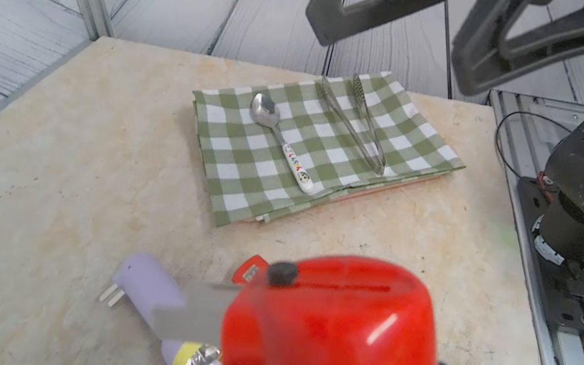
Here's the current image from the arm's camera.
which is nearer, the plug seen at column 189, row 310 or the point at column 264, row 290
the point at column 264, row 290

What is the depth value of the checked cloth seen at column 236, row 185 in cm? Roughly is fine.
~47 cm

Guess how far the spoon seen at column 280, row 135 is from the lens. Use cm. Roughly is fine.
~53 cm

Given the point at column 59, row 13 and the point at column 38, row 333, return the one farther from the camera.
the point at column 59, row 13

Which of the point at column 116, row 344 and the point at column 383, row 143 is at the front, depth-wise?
the point at column 116, row 344

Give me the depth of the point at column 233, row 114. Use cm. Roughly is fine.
~55 cm

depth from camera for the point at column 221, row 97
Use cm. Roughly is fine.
~55 cm

